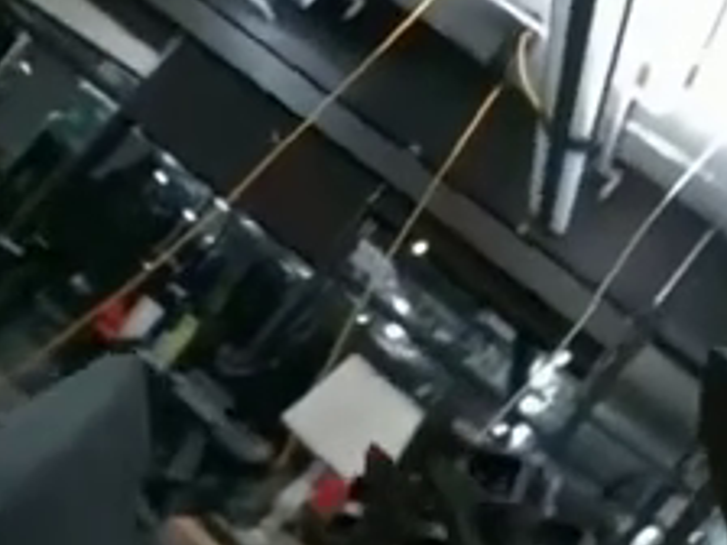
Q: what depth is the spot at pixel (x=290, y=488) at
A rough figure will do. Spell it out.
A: Eight feet.
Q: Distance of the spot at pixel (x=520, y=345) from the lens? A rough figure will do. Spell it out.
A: Seventeen feet.
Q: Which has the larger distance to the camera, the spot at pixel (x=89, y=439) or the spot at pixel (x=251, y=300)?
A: The spot at pixel (x=251, y=300).
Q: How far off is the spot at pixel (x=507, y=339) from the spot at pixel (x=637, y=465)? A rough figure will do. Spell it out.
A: Three feet.
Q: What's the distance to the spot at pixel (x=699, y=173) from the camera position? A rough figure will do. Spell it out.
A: Sixteen feet.
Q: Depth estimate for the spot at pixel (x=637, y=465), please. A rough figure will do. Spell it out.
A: Sixteen feet.
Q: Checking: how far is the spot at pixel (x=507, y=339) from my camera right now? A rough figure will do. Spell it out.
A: Seventeen feet.
